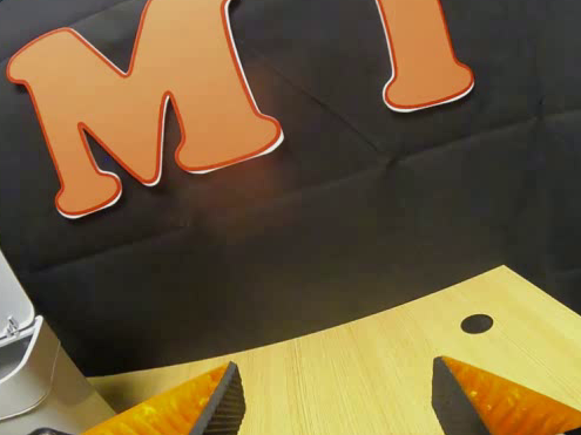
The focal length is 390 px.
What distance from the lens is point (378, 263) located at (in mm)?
557

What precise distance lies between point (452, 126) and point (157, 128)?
405 mm

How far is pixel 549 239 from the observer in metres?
0.573

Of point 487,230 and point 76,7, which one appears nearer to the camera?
point 76,7

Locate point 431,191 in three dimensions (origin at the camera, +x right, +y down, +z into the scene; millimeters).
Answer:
(205, -42, 522)

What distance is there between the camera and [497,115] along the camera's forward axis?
0.490 metres

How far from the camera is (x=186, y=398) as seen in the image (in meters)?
0.113

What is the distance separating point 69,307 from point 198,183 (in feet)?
1.102

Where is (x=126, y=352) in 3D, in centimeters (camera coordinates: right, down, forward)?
(-28.9, 26.5, 57.4)

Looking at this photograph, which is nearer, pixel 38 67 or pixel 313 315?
pixel 38 67

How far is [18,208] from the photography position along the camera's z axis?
47.4cm

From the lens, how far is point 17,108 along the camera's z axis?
429mm

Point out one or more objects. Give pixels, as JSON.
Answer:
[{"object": "white garbage bin", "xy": [6, 380]}]

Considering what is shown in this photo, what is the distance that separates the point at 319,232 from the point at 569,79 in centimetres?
51.6

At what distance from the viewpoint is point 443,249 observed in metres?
0.561

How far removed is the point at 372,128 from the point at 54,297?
0.580 metres

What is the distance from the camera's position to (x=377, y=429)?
1.191ft

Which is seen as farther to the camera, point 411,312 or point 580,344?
point 411,312
